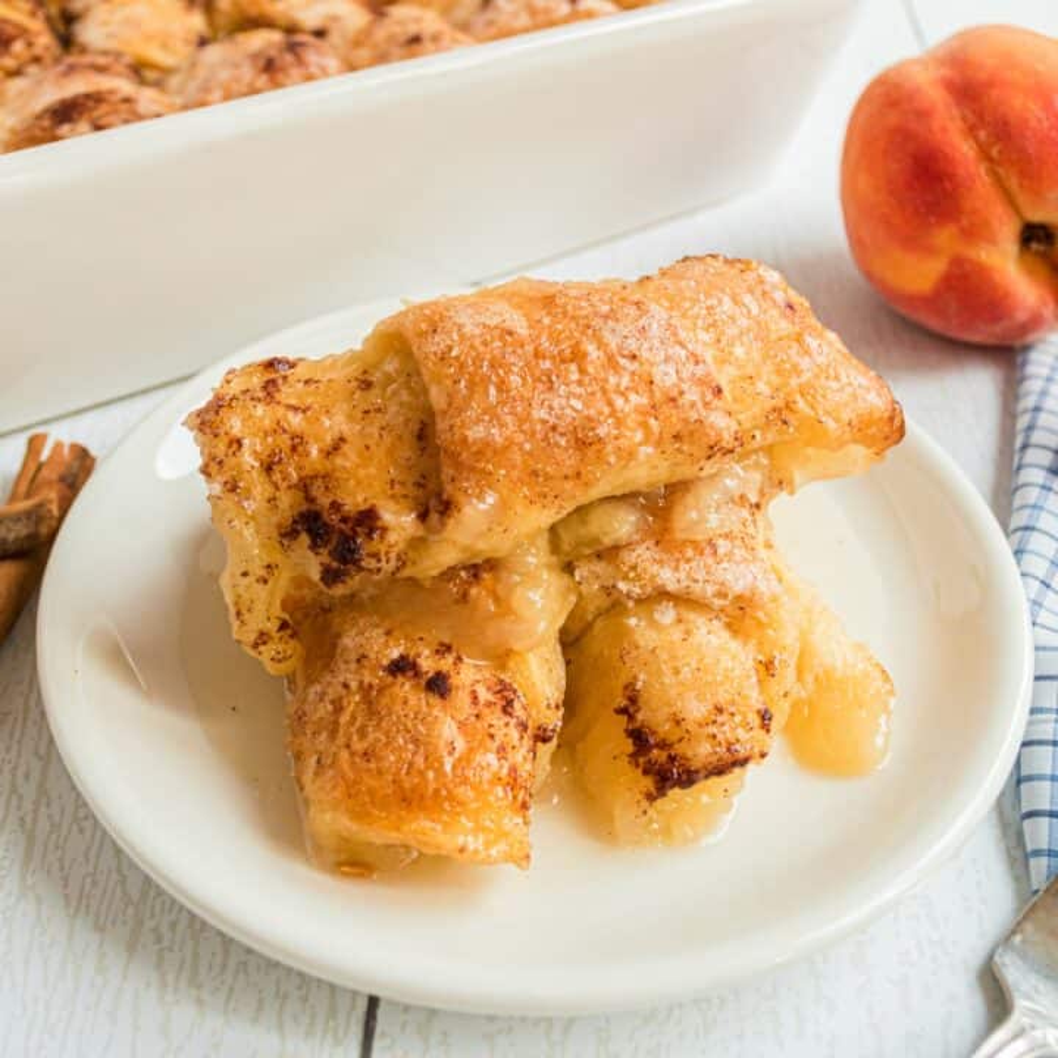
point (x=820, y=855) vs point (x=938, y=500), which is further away point (x=938, y=500)
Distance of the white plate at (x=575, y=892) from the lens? 15.2 inches
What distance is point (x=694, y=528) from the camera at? 16.4 inches
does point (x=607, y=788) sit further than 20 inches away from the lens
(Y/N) N
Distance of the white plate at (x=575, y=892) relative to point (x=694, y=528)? 3.1 inches
